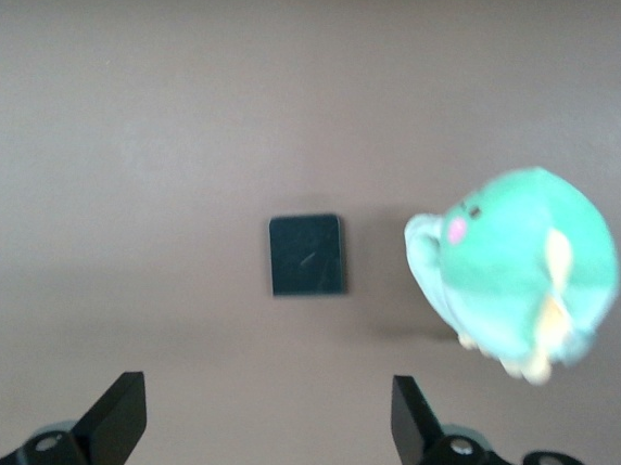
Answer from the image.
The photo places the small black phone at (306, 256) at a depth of 0.434 m.
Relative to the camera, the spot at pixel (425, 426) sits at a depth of 0.115 m.
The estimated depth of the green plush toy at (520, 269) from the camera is 0.247 m.
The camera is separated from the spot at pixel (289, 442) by 0.455 m.
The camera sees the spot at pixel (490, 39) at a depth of 0.401 m.
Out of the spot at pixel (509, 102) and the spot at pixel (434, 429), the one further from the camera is the spot at pixel (509, 102).
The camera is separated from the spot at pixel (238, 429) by 0.460 m.
